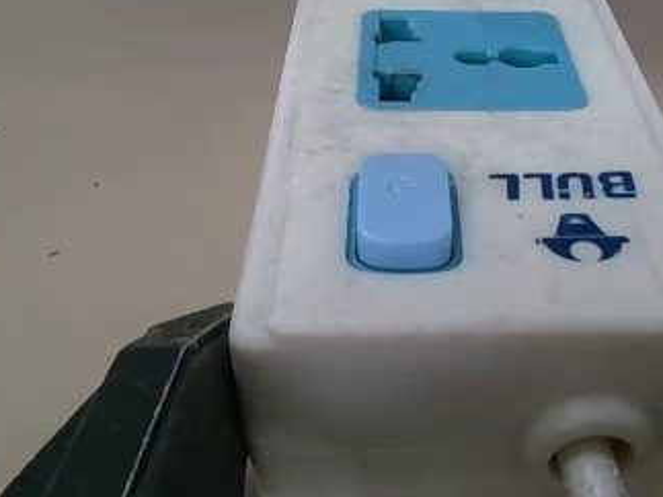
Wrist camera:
<question>How far is it from the pale blue switch near 399,214 over to pixel 419,263?</question>
<answer>I'd say 0.6 centimetres.</answer>
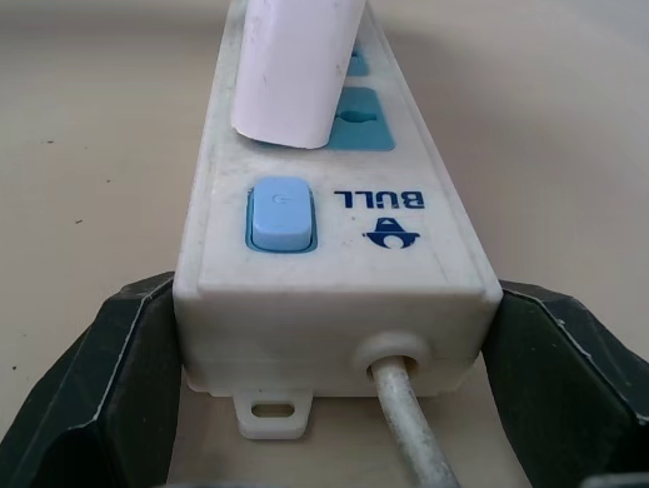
<question>How far is it from the power strip near 334,264 over to pixel 283,220?</question>
<answer>I'd say 1.1 centimetres.</answer>
